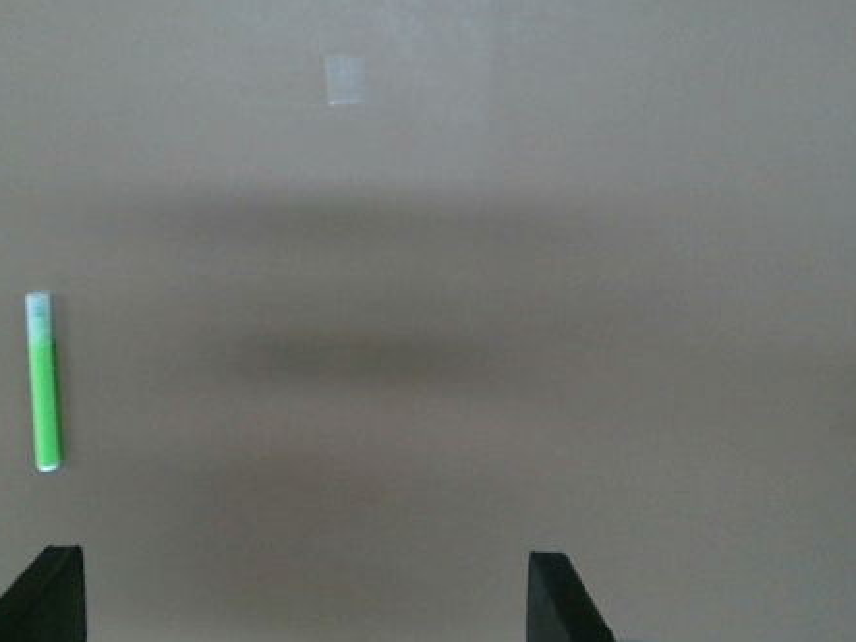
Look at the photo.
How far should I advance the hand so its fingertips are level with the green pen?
369 mm
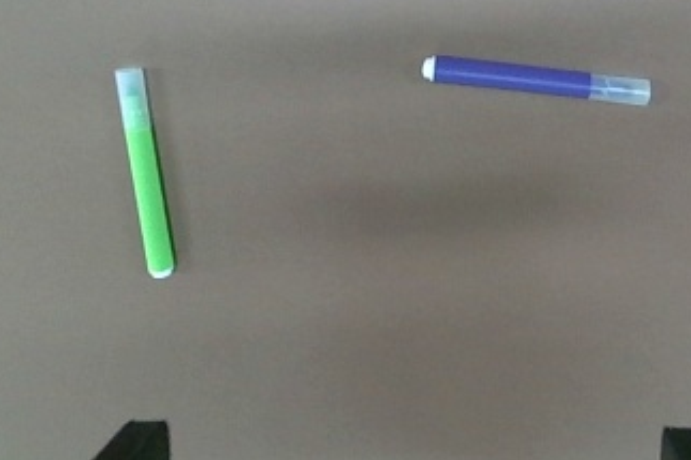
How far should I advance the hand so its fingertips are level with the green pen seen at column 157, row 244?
344 mm
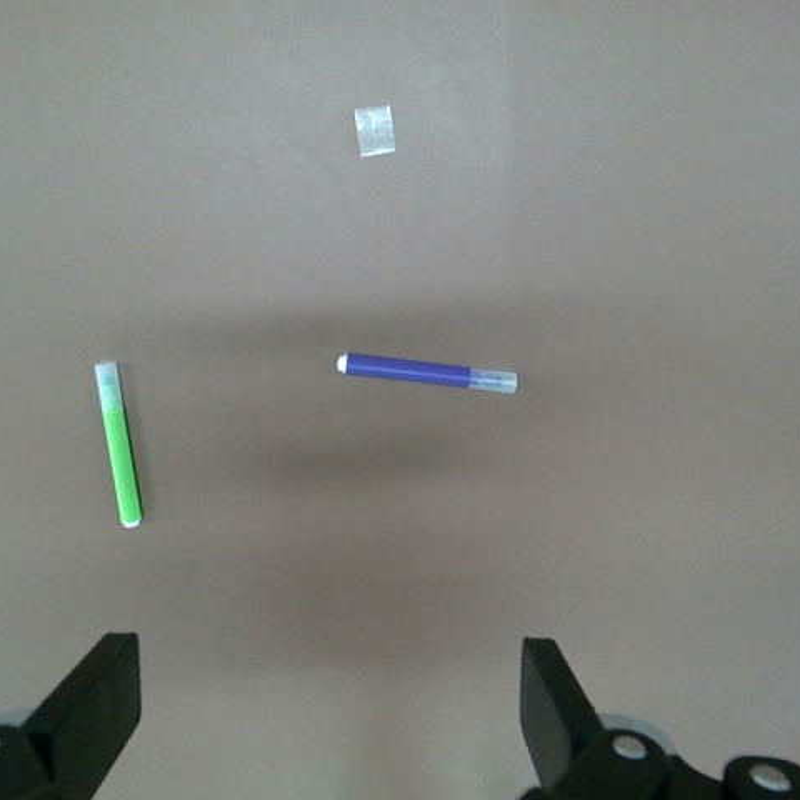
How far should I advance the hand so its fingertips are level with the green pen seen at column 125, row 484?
336 mm
